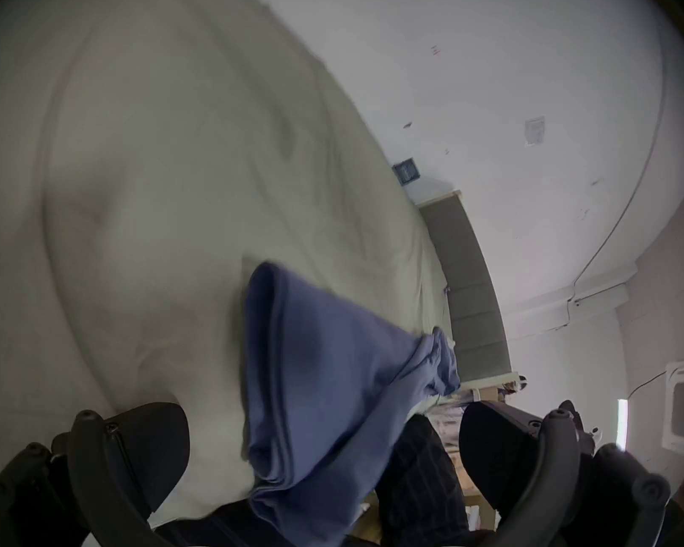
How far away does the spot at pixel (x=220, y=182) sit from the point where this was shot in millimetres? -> 159
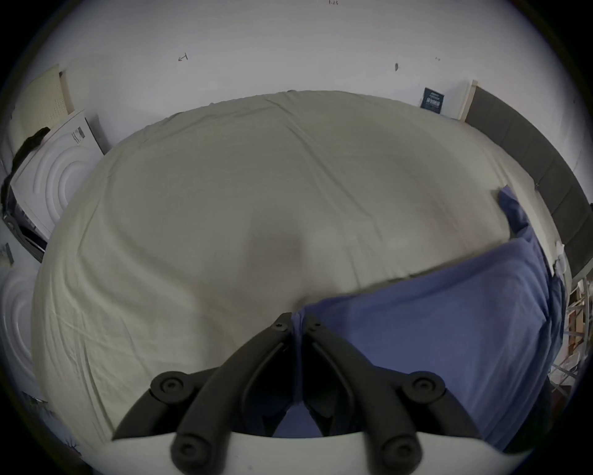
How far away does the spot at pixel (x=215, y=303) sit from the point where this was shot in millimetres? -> 119
